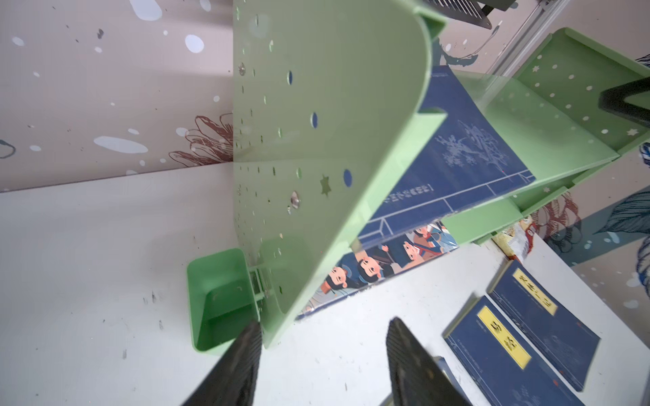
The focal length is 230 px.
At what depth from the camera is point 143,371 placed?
26.4 cm

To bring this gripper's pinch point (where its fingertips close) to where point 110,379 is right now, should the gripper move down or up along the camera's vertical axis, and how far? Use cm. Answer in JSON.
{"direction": "down", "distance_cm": 13.8}

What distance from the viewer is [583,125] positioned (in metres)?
0.365

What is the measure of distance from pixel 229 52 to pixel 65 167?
0.308 metres

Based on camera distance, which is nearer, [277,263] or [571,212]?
[277,263]

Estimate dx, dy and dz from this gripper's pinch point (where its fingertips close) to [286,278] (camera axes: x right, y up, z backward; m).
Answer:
(-0.025, -0.003, -0.068)

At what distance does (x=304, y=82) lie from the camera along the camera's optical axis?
0.316ft

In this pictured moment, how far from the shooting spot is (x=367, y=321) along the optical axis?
36.8 cm

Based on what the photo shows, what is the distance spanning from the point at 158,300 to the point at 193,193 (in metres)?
0.174

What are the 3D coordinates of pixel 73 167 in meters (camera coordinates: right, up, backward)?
(-0.400, 0.045, -0.365)

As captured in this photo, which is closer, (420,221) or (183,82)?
(420,221)

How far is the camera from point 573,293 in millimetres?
536

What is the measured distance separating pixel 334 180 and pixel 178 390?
12.83 inches

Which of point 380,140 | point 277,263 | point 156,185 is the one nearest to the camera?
point 380,140

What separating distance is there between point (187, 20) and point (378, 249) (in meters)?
0.374

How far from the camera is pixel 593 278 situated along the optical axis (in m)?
0.607

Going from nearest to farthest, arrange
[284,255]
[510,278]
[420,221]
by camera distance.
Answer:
[420,221]
[284,255]
[510,278]

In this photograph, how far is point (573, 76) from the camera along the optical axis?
14.35 inches

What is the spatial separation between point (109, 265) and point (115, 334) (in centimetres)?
9.0

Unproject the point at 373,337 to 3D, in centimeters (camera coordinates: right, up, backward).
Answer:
(7.8, -20.4, -35.7)

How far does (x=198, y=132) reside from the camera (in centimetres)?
42.3

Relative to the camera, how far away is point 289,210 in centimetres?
13.6

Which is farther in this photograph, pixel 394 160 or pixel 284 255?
pixel 284 255

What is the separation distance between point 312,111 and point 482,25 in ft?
1.338

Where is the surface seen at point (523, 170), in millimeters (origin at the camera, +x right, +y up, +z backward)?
(164, 21, -188)

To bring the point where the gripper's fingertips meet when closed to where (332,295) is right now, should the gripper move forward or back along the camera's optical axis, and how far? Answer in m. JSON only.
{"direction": "forward", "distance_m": 0.126}

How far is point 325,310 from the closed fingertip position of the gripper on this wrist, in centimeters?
28.9
